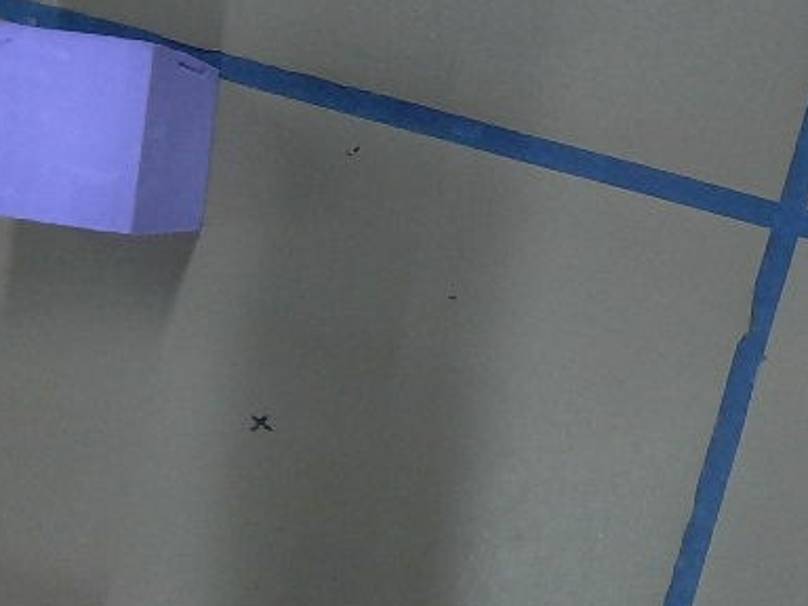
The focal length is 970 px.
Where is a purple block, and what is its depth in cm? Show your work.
Pixel: (83, 131)
Edge pixels: (70, 223), (96, 36)
Size in the image = √((96 − 70)² + (223 − 36)²) = 189 px
Real size ≈ 5.8 cm
Distance = focal length × real size / size in the image = 970 × 5.8 / 189 = 29.8 cm
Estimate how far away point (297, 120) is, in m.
0.355
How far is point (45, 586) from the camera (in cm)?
36.3
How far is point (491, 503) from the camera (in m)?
0.357
